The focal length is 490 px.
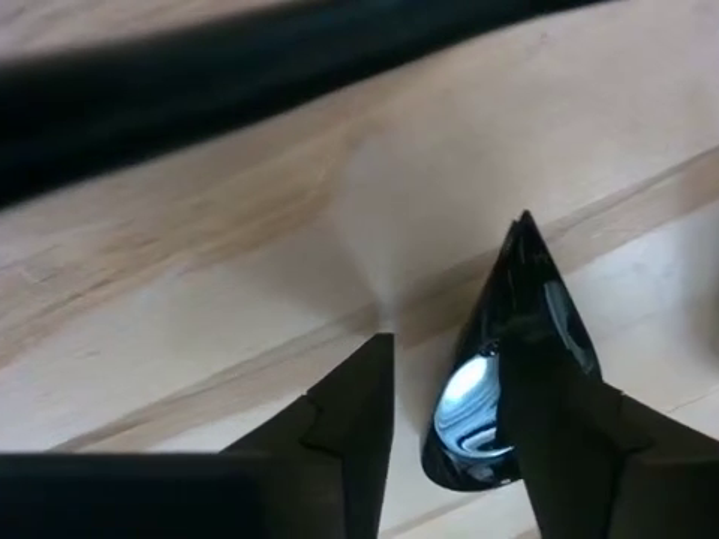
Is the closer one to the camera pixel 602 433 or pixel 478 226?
pixel 602 433

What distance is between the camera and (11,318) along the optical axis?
9.9cm

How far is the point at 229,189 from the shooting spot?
0.092 m

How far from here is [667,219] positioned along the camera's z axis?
0.111 m

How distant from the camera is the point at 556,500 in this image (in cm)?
7.4

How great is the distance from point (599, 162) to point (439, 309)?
48 millimetres

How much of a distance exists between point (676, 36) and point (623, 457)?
3.26 inches

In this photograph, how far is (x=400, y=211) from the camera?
10.0 cm

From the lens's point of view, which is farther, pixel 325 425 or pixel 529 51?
pixel 529 51

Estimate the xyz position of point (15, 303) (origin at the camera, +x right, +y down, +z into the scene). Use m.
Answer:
(-0.065, 0.006, 0.097)

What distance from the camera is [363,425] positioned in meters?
0.068

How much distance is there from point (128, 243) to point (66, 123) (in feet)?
0.074

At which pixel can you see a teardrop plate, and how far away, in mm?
(471, 404), 111 mm

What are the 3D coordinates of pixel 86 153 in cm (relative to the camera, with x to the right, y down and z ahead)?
(-4.5, -1.9, 8.6)

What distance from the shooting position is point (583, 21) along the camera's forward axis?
0.086 meters

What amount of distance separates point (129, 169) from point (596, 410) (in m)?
0.085

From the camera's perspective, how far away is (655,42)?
0.294ft

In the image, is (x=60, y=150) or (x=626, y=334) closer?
(x=60, y=150)
